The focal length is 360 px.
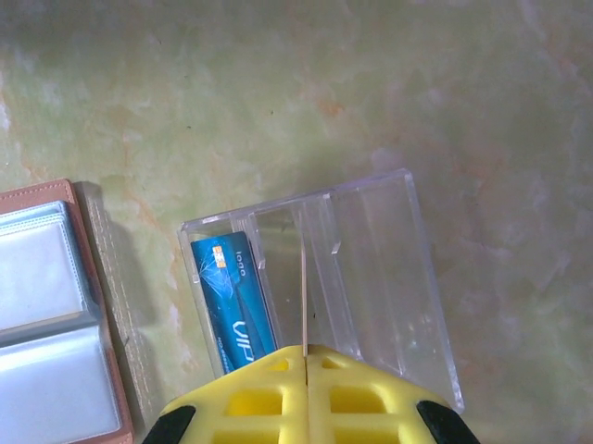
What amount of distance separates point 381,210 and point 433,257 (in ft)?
0.133

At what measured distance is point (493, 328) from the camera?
0.682ft

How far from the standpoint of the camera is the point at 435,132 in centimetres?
20.4

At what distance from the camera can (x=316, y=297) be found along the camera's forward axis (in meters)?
0.206

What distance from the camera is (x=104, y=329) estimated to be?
20.4 cm

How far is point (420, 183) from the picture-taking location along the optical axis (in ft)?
0.672

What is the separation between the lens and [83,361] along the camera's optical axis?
7.88 inches

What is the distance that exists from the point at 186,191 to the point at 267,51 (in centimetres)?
9.2

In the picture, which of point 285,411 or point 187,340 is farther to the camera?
point 187,340

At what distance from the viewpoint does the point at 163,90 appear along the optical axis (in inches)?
8.05

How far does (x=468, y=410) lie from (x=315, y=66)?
0.714ft

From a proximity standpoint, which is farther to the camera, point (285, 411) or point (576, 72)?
point (576, 72)

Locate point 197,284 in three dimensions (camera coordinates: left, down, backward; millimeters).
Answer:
(58, 36, -208)

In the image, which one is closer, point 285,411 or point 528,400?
point 285,411

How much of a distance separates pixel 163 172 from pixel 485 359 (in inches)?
8.49

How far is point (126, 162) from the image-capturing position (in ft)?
0.677

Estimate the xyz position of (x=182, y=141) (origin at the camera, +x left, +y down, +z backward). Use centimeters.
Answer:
(6.6, -4.7, -20.6)

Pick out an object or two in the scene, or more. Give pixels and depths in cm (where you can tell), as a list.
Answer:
- clear tray [389,268]
- thin card [304,296]: 20.6 cm
- blue card [232,296]: 17.8 cm
- card holder [46,314]: 19.7 cm
